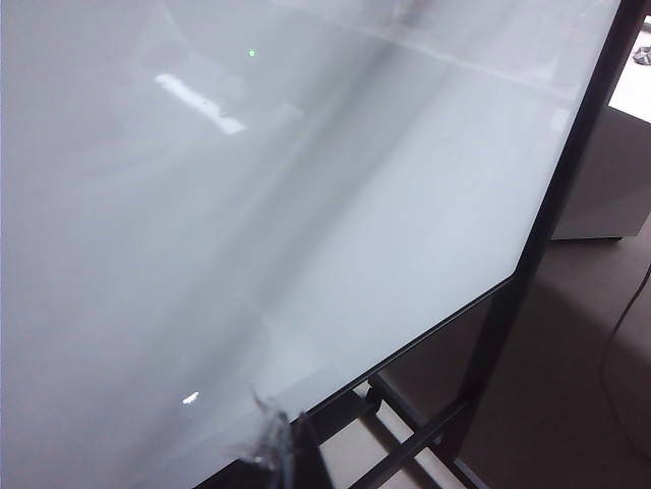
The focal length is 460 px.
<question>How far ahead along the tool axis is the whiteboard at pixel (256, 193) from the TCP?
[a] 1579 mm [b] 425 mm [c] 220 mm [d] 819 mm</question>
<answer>[c] 220 mm</answer>
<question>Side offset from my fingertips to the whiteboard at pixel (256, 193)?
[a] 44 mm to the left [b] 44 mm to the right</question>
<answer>[a] 44 mm to the left</answer>
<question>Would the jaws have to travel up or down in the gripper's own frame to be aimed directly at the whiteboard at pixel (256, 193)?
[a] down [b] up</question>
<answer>[a] down</answer>
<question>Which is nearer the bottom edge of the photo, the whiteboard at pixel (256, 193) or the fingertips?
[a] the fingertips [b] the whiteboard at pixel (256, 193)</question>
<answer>[a] the fingertips</answer>
